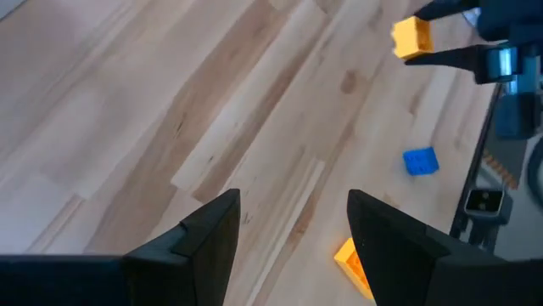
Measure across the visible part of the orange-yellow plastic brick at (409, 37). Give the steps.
True size ≈ 2.9 cm
Edges: (394, 40), (430, 34)
Size in pixels = √((430 - 394)² + (40 - 34)²) = 36 px
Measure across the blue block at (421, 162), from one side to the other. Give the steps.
True size ≈ 3.1 cm
Edges: (419, 150), (423, 174)
Size in pixels = √((423 - 419)² + (174 - 150)²) = 24 px
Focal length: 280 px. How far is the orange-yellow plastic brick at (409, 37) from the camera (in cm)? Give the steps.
Distance = focal length × true size / size in pixels = 280 × 2.9 / 36 = 22.6 cm
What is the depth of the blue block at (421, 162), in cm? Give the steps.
Distance = focal length × true size / size in pixels = 280 × 3.1 / 24 = 36.2 cm
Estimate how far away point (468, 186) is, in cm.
41.3
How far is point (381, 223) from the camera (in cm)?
8.0
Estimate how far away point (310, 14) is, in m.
0.336
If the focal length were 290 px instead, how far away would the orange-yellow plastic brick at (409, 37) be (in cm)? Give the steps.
Distance = focal length × true size / size in pixels = 290 × 2.9 / 36 = 23.4 cm
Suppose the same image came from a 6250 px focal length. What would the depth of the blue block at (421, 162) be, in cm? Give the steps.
Distance = focal length × true size / size in pixels = 6250 × 3.1 / 24 = 807.3 cm
